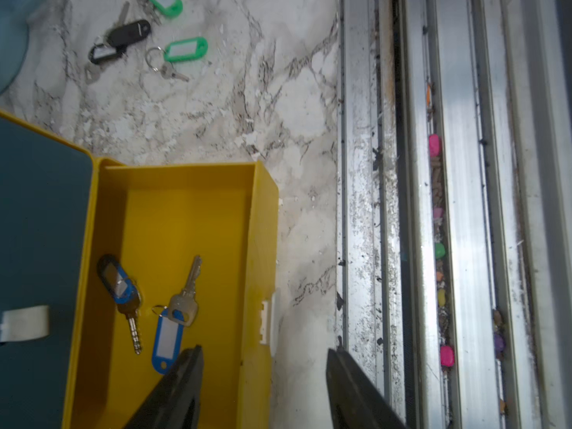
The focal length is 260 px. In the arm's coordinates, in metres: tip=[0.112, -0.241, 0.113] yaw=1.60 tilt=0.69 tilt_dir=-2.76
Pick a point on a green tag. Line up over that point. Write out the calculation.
Green tag: at (189, 49)
Where the gripper would land: (300, 308)
Offset right in the image: about -0.101 m
Offset up in the image: about 0.222 m
Image right, in the arm's axes = (cos(yaw), sin(yaw)) = (cos(1.60), sin(1.60)) = (-0.029, 1.000)
Image up, in the arm's axes = (-sin(yaw), cos(yaw)) = (-1.000, -0.029)
Move = offset right * image right + offset up * image up = -0.101 * (-0.029, 1.000) + 0.222 * (-1.000, -0.029) = (-0.219, -0.107) m
New position = tip + move = (0.112, -0.241) + (-0.219, -0.107) = (-0.107, -0.348) m
Length of the move = sqrt((-0.219)^2 + (-0.107)^2) = 0.244 m
Lined up to begin with (within 0.02 m)? 0.244 >= 0.02, so no
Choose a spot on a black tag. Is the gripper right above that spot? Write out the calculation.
Black tag: at (127, 35)
Where the gripper would land: (300, 308)
Offset right in the image: about -0.172 m
Offset up in the image: about 0.250 m
Image right, in the arm's axes = (cos(yaw), sin(yaw)) = (cos(1.60), sin(1.60)) = (-0.029, 1.000)
Image up, in the arm's axes = (-sin(yaw), cos(yaw)) = (-1.000, -0.029)
Move = offset right * image right + offset up * image up = -0.172 * (-0.029, 1.000) + 0.250 * (-1.000, -0.029) = (-0.245, -0.179) m
New position = tip + move = (0.112, -0.241) + (-0.245, -0.179) = (-0.133, -0.420) m
Length of the move = sqrt((-0.245)^2 + (-0.179)^2) = 0.303 m
Lined up (within 0.02 m)? 0.303 >= 0.02, so no
